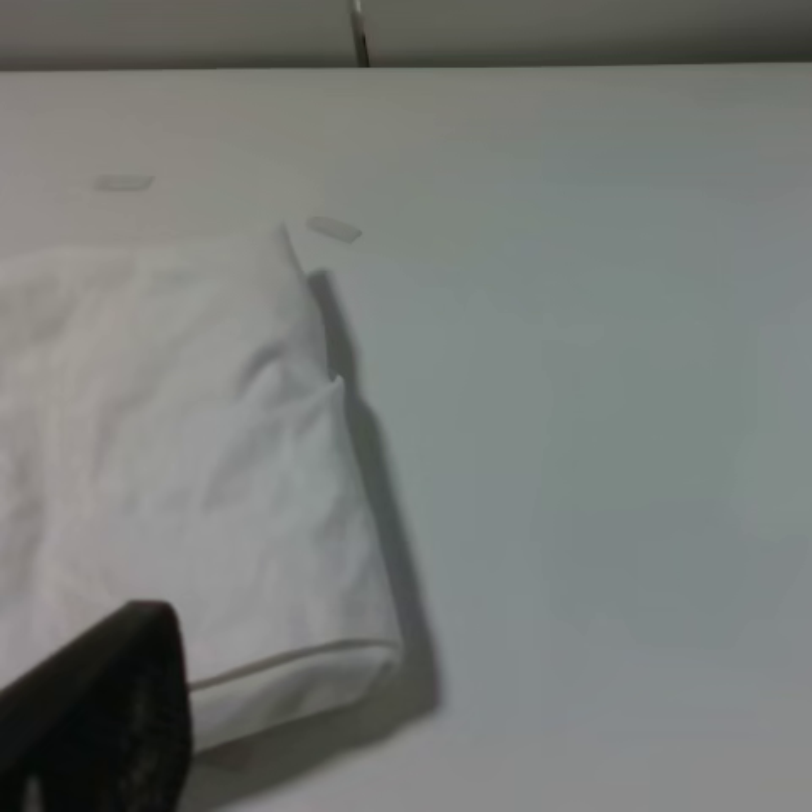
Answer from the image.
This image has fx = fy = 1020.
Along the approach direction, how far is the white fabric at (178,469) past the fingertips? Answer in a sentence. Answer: In the pointing direction, the distance still to close between the jaws and the white fabric at (178,469) is 267 millimeters.
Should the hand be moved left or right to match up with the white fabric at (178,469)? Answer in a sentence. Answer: Relative to the gripper, the white fabric at (178,469) is on the left.
